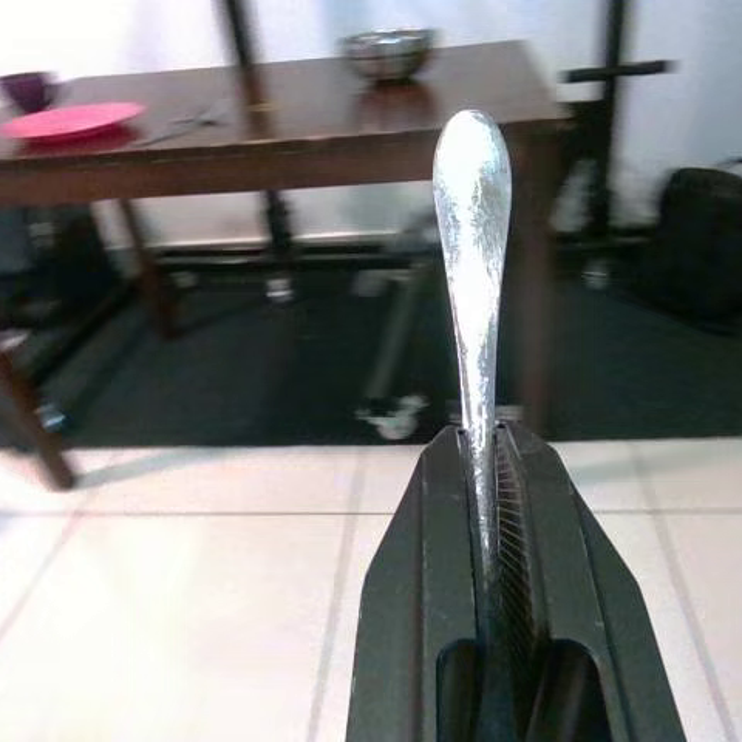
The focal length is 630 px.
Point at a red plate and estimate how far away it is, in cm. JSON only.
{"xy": [73, 122], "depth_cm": 90.6}
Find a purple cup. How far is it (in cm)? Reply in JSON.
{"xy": [31, 91], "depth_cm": 97.9}
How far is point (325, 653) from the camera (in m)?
0.876
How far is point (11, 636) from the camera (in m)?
0.942
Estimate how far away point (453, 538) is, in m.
0.077
